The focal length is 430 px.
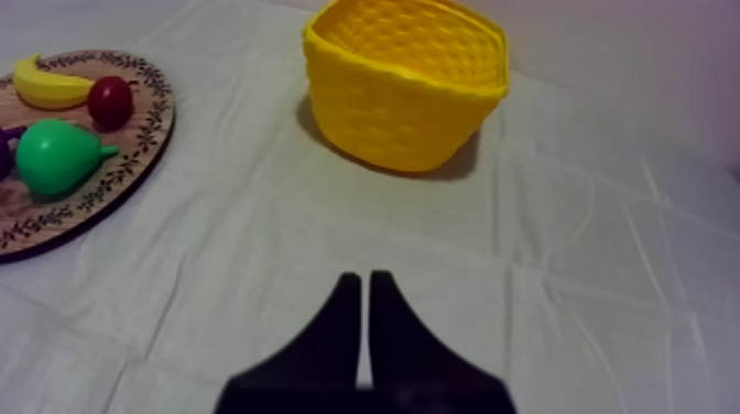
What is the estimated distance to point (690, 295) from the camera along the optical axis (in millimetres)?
379

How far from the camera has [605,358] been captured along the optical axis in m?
0.306

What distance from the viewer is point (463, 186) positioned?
15.86 inches

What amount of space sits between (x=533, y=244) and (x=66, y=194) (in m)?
0.408

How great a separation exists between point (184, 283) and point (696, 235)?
0.584 metres

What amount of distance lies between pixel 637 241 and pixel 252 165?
15.99 inches

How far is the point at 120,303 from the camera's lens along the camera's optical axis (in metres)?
0.247

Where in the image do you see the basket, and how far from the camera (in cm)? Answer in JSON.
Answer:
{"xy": [404, 86], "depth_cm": 31.1}

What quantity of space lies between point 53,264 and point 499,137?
1.504ft

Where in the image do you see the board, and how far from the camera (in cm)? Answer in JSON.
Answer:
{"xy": [142, 132], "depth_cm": 34.2}

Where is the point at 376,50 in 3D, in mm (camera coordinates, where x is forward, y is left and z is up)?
(481, 7, 186)

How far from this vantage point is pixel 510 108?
1.721 ft

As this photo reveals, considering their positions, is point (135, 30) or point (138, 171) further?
point (135, 30)

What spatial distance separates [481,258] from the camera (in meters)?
0.349

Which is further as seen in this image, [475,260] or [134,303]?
[475,260]

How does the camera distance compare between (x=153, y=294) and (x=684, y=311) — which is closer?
(x=153, y=294)

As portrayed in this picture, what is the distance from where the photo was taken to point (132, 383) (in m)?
0.215

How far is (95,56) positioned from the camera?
40.6 cm

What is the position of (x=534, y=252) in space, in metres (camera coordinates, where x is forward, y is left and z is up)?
(0.367, -0.137, -0.040)
